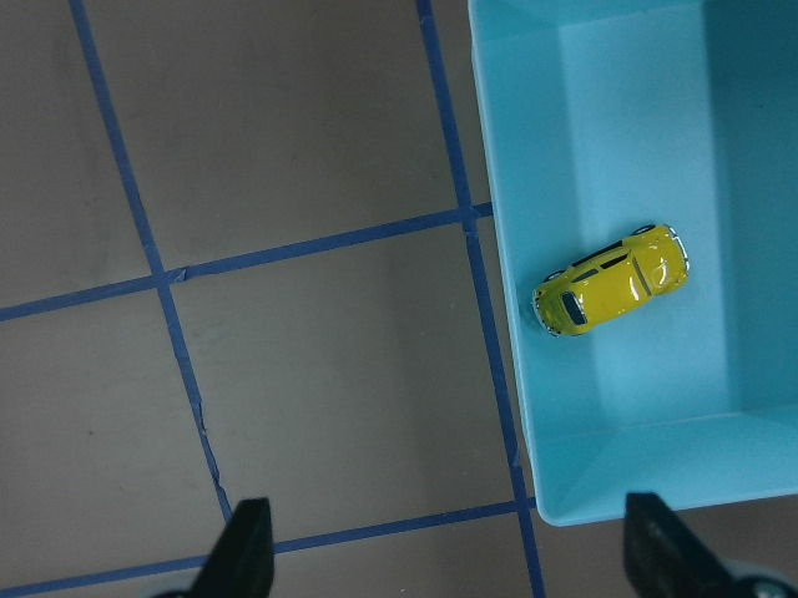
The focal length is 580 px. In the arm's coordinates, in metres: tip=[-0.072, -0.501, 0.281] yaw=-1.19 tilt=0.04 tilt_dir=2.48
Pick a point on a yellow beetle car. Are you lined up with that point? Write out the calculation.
Yellow beetle car: at (614, 280)
Going straight down, the gripper lands at: (431, 324)
Gap right in the picture ≈ 0.125 m
Gap up in the picture ≈ 0.035 m
Picture right, in the arm's axes = (cos(yaw), sin(yaw)) = (cos(-1.19), sin(-1.19)) = (0.372, -0.928)
Picture up, in the arm's axes = (-sin(yaw), cos(yaw)) = (0.928, 0.372)
Move = gap right * picture right + gap up * picture up = 0.125 * (0.372, -0.928) + 0.035 * (0.928, 0.372) = (0.079, -0.103) m
Target = tip + move = (-0.072, -0.501) + (0.079, -0.103) = (0.007, -0.604) m
Distance to move = sqrt(0.079^2 + (-0.103)^2) = 0.130 m
Lined up (within 0.02 m)? 0.130 >= 0.02, so no
